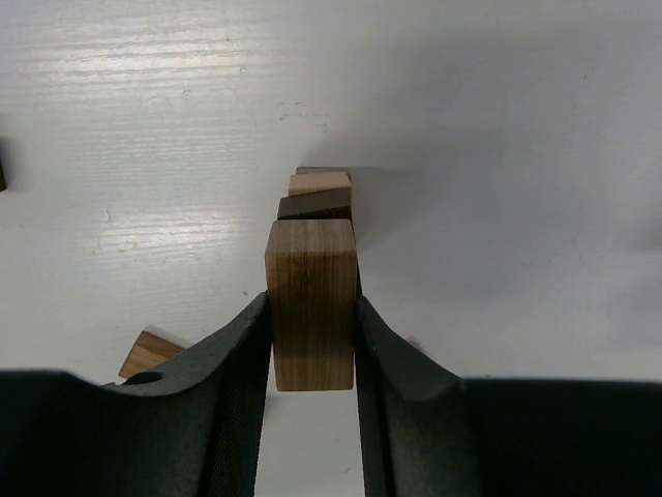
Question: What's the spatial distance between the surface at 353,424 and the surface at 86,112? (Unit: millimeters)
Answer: roughly 269 mm

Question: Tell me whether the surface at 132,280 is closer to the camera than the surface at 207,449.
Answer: no

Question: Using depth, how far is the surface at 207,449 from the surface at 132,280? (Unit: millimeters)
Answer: roughly 205 mm

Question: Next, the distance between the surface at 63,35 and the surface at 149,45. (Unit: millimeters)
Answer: roughly 41 mm

